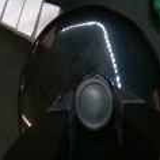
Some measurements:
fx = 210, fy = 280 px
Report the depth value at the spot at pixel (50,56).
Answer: ~5.6 inches
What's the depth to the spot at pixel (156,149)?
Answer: ~3.0 inches
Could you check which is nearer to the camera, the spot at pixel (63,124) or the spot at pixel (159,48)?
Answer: The spot at pixel (63,124)
